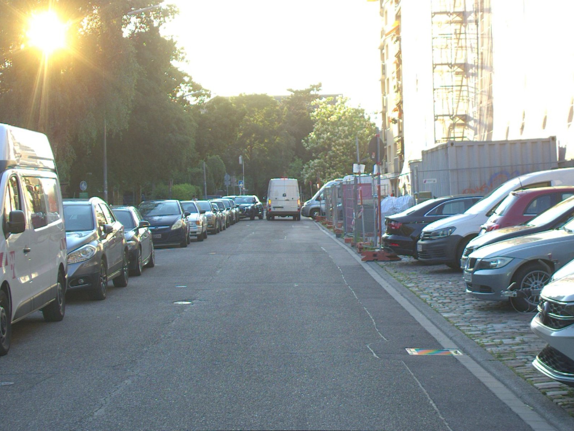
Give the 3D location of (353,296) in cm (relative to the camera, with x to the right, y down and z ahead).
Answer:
(104, 126, 1937)

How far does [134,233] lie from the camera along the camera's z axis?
2169 centimetres

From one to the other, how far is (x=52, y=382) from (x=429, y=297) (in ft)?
30.2

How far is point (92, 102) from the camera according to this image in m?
43.2

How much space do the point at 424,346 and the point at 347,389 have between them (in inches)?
125

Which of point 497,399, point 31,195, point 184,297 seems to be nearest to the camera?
point 497,399

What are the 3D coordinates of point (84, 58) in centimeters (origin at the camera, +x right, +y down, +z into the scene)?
(-709, -545, 4296)

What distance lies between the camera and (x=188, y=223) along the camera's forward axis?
3681 cm

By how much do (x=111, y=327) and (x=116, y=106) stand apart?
3140 centimetres

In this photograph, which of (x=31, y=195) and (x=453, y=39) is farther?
(x=453, y=39)

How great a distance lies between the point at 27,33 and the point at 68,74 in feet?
10.2

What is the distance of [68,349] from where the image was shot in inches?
506

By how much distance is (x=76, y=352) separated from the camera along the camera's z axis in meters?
12.6

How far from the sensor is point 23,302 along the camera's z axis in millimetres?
12689

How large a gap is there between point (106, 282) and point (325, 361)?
723 cm

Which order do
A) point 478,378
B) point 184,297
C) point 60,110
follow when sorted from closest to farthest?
point 478,378
point 184,297
point 60,110

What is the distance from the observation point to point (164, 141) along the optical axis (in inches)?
2408

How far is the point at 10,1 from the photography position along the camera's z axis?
4612 cm

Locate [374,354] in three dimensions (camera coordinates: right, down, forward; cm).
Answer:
(88, 139, 1236)

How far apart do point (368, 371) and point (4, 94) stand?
127 feet

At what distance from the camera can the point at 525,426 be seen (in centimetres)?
844

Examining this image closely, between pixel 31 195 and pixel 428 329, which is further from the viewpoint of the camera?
pixel 428 329
